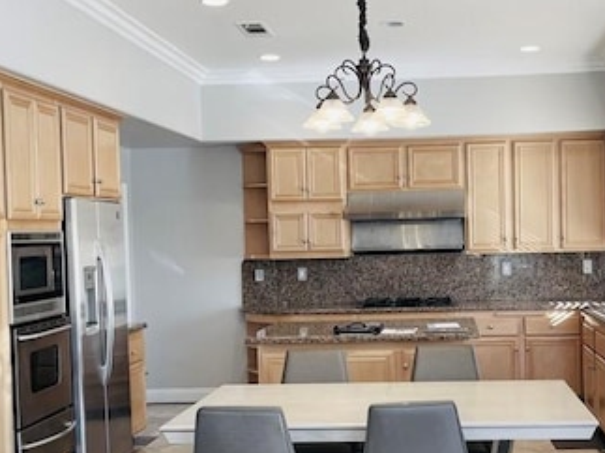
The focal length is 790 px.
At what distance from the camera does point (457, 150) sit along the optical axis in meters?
6.56

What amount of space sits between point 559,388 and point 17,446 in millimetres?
2612

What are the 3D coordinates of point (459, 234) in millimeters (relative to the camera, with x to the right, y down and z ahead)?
(1349, 72, 6625)

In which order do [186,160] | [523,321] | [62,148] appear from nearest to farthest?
[62,148] < [523,321] < [186,160]

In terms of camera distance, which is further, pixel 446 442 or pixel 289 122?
pixel 289 122

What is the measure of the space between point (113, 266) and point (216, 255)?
7.26ft

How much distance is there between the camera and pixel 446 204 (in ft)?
21.4

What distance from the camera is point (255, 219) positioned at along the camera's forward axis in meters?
7.03

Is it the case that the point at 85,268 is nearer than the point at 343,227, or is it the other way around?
the point at 85,268

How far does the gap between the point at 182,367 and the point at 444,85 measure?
11.3 ft

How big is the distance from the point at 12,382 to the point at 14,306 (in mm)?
369

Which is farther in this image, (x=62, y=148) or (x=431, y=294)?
(x=431, y=294)

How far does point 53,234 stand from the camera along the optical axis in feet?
14.5

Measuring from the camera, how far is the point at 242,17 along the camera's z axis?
4.98 m

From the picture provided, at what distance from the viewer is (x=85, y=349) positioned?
4.63m

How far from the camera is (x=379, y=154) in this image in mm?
6670

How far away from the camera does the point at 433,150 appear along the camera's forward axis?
21.6 feet

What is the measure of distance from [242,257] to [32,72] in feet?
11.3

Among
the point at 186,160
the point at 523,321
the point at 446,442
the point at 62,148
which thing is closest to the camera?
the point at 446,442

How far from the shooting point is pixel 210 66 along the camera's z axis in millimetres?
6402

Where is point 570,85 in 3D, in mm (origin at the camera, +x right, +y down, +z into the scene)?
(2205, -1166, 6313)

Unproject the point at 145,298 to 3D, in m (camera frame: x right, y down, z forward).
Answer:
(-1.42, 0.67, 7.38)

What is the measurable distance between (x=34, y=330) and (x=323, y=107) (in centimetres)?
192
